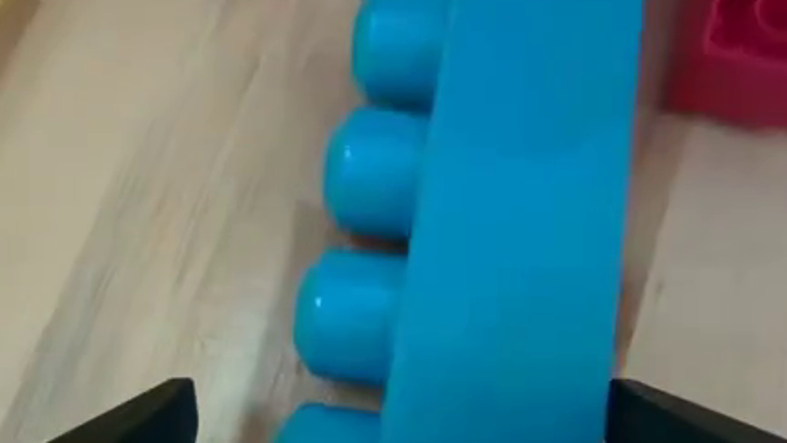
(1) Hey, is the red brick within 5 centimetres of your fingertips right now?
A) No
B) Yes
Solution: A
